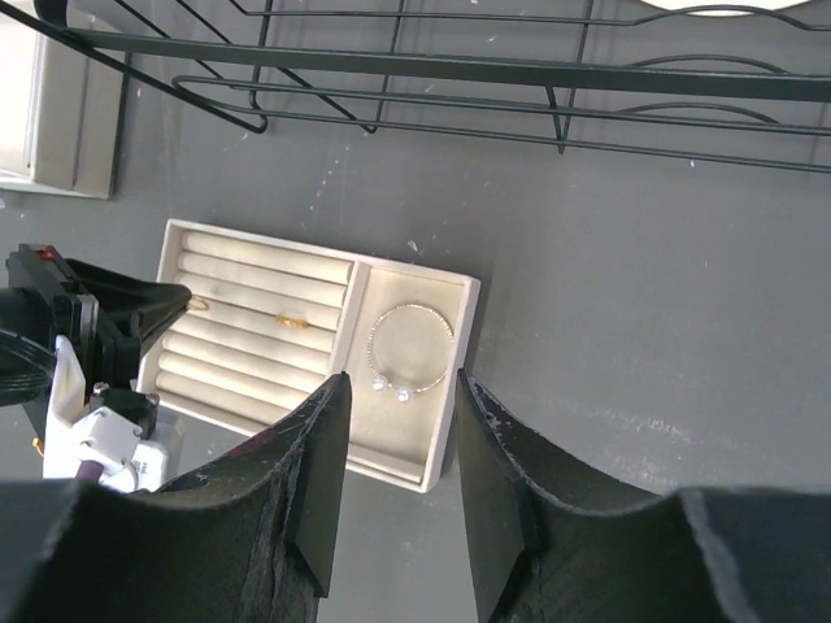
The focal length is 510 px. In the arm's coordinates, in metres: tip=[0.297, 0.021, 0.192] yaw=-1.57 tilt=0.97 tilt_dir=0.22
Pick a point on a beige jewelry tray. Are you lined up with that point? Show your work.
Beige jewelry tray: at (281, 318)
Where the gripper would land, going straight down: (491, 365)
Offset right in the image ≈ -0.141 m
Offset up in the image ≈ 0.029 m
Image right, in the arm's axes = (cos(yaw), sin(yaw)) = (cos(-1.57), sin(-1.57)) = (0.001, -1.000)
Image up, in the arm's axes = (-sin(yaw), cos(yaw)) = (1.000, 0.001)
Move = offset right × image right + offset up × image up = -0.141 × (0.001, -1.000) + 0.029 × (1.000, 0.001) = (0.029, 0.141) m
Target = tip + move = (0.297, 0.021) + (0.029, 0.141) = (0.326, 0.162) m
Length of the move = √(0.029² + 0.141²) = 0.144 m
Lined up (within 0.02 m)? 0.144 ≥ 0.02, so no
